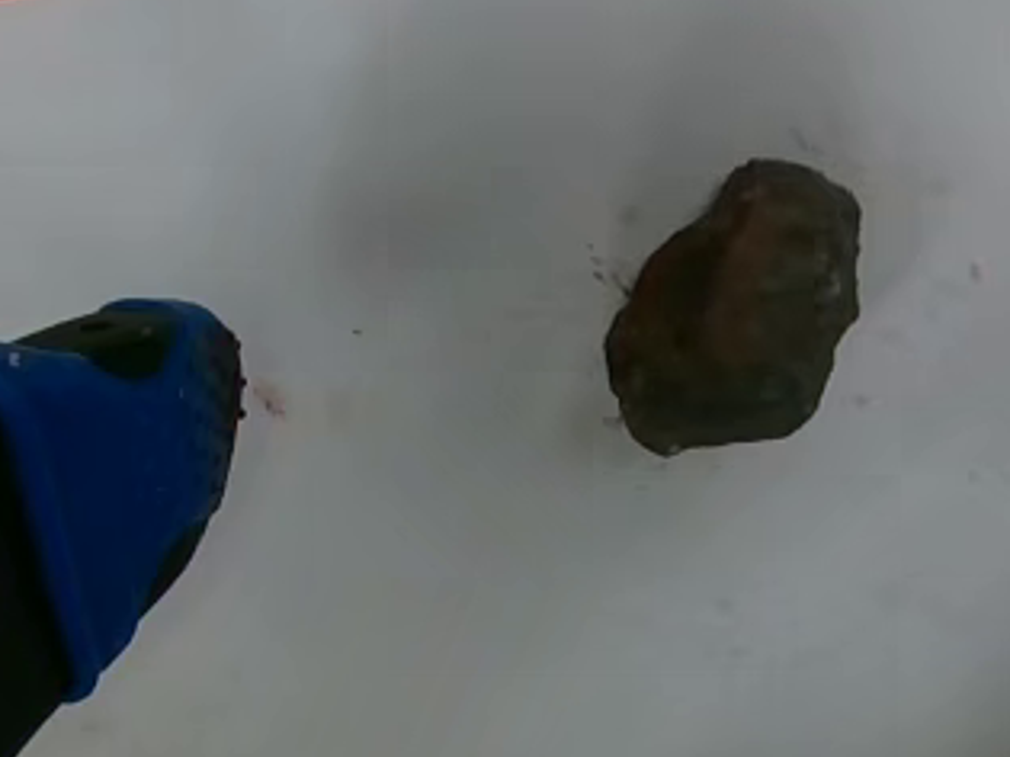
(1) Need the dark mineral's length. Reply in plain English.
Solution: I make the dark mineral about 1.1 inches.
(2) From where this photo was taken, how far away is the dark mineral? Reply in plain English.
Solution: It's about 4.3 inches away.
